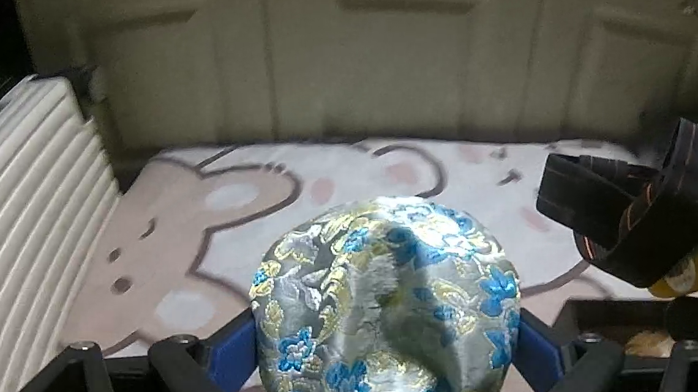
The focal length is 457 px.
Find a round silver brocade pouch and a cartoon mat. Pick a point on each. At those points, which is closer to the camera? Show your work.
Round silver brocade pouch: pixel (388, 319), depth ≈ 12.4 cm
Cartoon mat: pixel (289, 204), depth ≈ 53.3 cm
Comparison: 12.4 < 53.3
Closer to the camera: round silver brocade pouch
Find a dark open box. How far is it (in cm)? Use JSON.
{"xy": [602, 314], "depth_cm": 37.1}
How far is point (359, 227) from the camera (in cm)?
13.6
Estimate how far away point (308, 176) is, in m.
0.569
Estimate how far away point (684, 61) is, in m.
0.565
